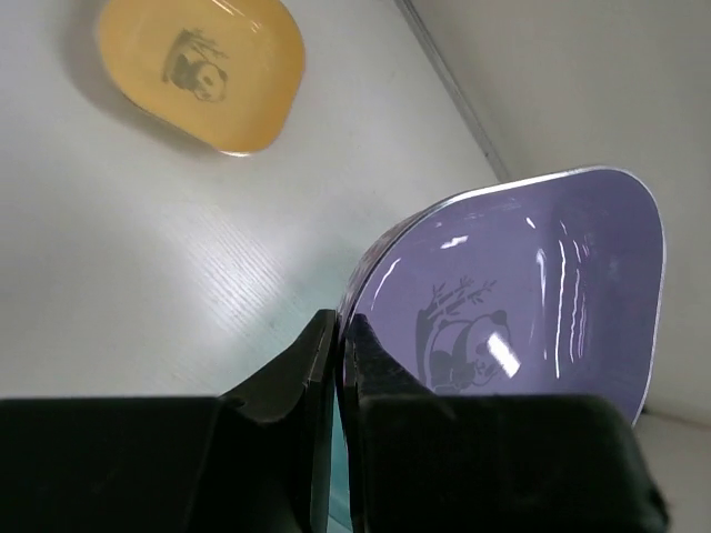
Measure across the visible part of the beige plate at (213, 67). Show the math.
True size ~ 15.3 cm
Edge pixels: (111, 76), (301, 76)
Apparent size = 301 - 111 = 190 px
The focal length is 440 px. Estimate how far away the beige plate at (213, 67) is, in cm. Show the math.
Distance from the camera = focal length * true size / apparent size = 440 * 15.3 / 190 = 35.4 cm
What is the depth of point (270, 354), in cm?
38.8
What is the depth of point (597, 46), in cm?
42.9
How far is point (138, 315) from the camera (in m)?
0.324
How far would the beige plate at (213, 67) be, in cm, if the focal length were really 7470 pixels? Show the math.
Distance from the camera = focal length * true size / apparent size = 7470 * 15.3 / 190 = 601.5 cm
